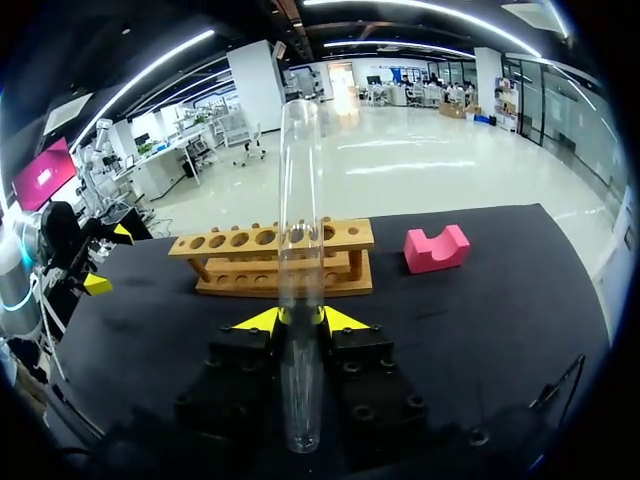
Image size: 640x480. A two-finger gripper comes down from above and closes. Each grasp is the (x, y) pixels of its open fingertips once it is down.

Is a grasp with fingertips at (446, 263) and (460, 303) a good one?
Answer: No

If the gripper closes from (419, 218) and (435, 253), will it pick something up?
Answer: No

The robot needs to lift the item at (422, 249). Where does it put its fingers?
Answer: [[427, 235], [447, 276]]

